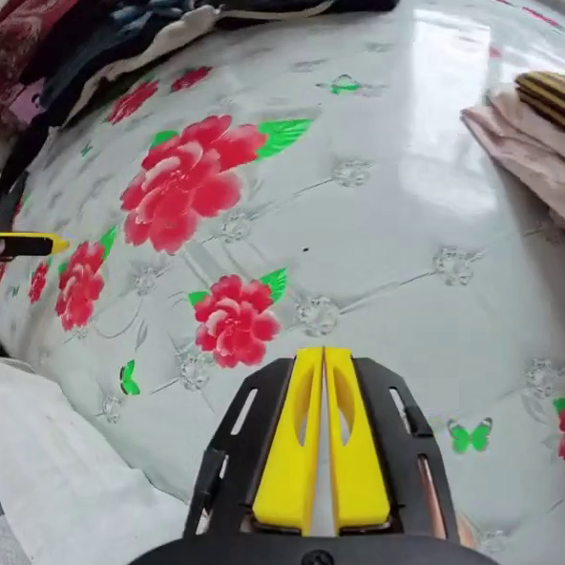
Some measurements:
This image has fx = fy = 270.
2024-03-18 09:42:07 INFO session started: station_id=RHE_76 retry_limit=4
Question: The spot seen at (383, 204) or the surface at (143, 272): which one is nearer the camera? Use a full sentence.
Answer: Looking at the spot seen at (383, 204) and the surface at (143, 272), what sits nearer the lens is the spot seen at (383, 204).

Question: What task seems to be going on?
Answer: sorting or folding clothes

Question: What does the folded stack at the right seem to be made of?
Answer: fabric

Question: Estimate how far from the lens the surface at (385, 408) is. Use a full sentence.
Answer: From where the picture was taken, the surface at (385, 408) is about 7.3 centimetres away.

Question: What distance is the surface at (180, 158) from the camera at? Use a full sentence.
Answer: The distance from the camera to the surface at (180, 158) is 29.6 centimetres.

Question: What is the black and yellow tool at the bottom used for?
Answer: gripping and picking things up

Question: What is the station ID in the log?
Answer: RHE_76

Question: Depth to the surface at (531, 239), please. Use a full sentence.
Answer: Relative to the camera, the surface at (531, 239) sits at a depth of 16.3 centimetres.

